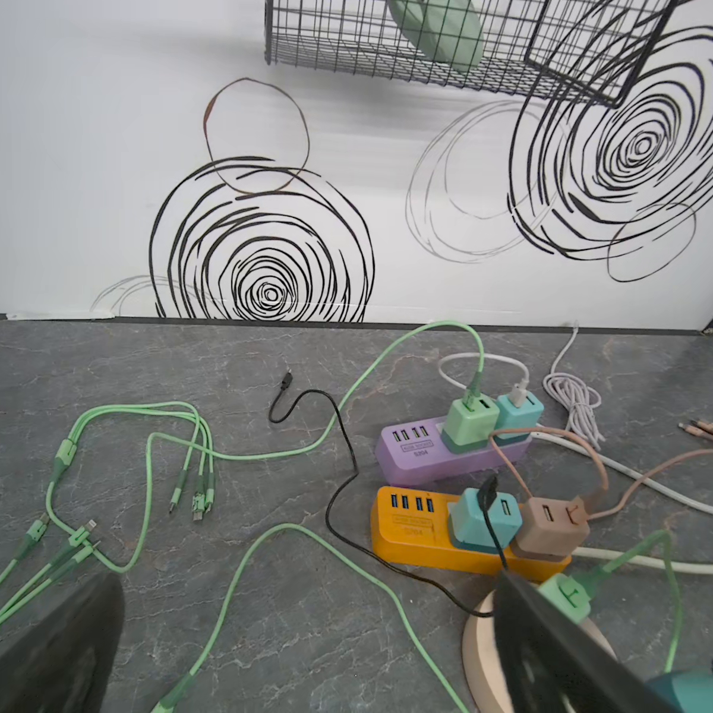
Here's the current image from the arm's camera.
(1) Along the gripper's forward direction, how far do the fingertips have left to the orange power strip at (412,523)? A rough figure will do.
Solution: 0.18 meters
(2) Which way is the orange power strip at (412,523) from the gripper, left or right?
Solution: right
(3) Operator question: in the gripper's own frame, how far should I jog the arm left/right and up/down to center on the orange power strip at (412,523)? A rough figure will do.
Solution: 0.09 meters to the right; 0.18 meters down
